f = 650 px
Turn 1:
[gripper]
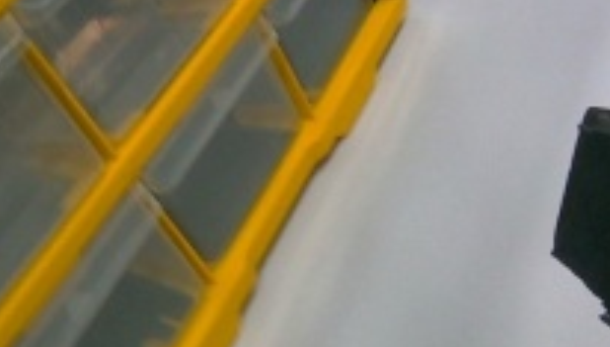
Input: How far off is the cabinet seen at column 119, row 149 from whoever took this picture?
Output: 28.0 cm.
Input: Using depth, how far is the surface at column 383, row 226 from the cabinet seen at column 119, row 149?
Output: 15.0 cm.
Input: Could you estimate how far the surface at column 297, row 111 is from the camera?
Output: 39.4 cm.
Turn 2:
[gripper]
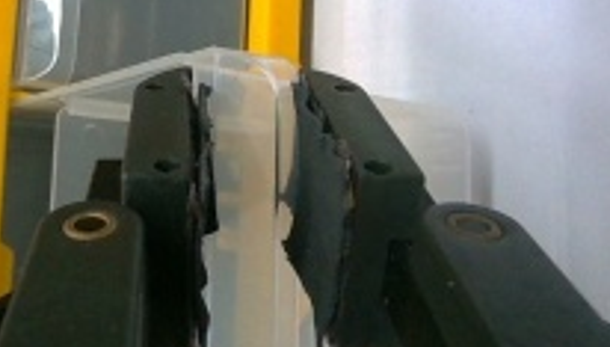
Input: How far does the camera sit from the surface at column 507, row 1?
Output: 17.9 cm.
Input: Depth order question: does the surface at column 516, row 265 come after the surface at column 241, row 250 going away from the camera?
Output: No.
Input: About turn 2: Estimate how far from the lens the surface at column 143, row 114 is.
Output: 8.5 cm.
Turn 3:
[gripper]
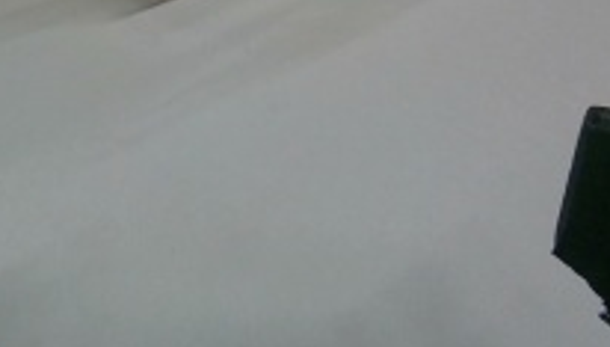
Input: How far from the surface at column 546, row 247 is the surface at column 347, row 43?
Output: 10.2 cm.
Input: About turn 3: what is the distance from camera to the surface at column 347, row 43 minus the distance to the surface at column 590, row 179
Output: 15.4 cm.
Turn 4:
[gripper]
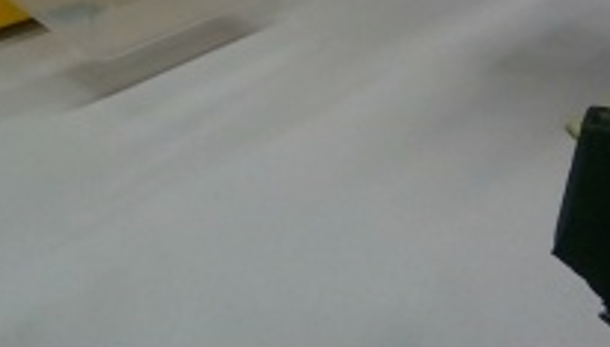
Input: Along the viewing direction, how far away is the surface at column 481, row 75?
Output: 31.8 cm.
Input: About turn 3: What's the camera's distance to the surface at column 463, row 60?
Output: 24.8 cm.
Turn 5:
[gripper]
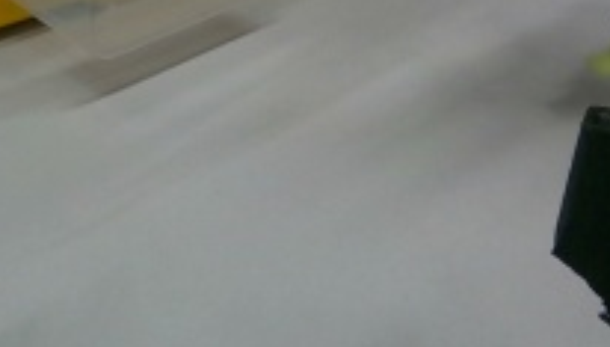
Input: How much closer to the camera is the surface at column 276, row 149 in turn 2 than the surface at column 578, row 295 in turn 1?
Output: 20.5 cm.
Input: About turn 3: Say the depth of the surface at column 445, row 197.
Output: 19.6 cm.
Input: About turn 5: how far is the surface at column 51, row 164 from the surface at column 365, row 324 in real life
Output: 12.1 cm.
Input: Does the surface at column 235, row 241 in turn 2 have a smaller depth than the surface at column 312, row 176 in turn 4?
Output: Yes.
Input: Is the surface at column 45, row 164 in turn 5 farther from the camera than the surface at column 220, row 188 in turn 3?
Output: Yes.
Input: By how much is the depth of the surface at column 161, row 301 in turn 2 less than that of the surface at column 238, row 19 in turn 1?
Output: 25.5 cm.
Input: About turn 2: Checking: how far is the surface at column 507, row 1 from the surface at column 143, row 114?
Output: 12.6 cm.
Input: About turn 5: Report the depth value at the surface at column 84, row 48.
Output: 24.3 cm.
